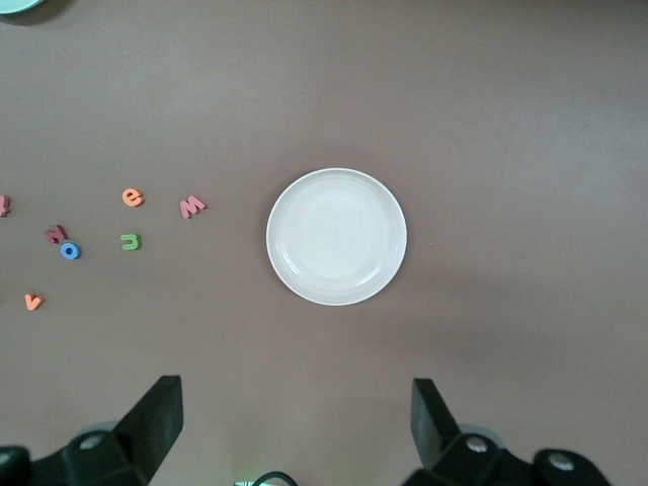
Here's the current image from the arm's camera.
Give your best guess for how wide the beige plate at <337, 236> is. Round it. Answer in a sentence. The real-world width of the beige plate at <337, 236> is close to 20 centimeters.
